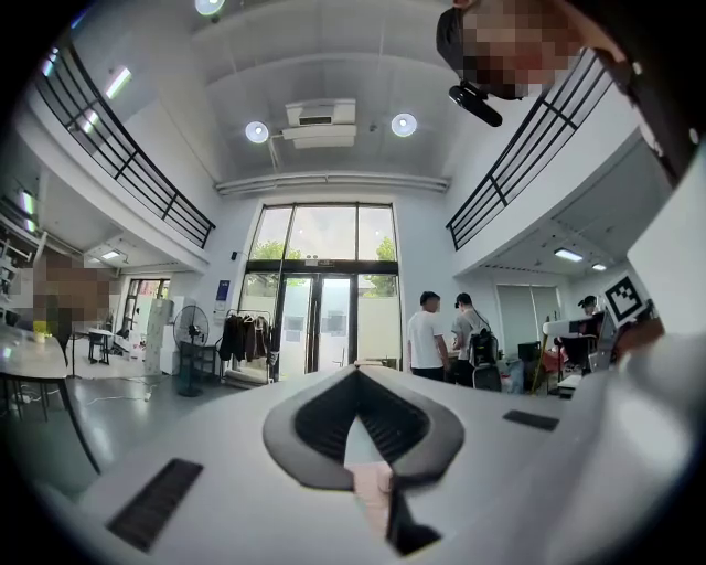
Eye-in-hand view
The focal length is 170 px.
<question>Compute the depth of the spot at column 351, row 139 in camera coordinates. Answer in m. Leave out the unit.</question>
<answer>2.99</answer>
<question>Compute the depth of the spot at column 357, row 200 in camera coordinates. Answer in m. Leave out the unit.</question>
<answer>4.03</answer>
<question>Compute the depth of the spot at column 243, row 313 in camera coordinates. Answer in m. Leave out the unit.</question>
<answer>3.09</answer>
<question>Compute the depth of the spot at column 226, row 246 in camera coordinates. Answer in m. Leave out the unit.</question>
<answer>3.36</answer>
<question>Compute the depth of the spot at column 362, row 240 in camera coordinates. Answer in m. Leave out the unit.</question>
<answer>3.80</answer>
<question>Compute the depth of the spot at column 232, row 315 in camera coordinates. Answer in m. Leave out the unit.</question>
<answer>2.80</answer>
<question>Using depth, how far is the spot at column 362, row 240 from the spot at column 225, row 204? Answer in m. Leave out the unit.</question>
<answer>3.94</answer>
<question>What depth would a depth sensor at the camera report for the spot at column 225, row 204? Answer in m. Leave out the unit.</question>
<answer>3.73</answer>
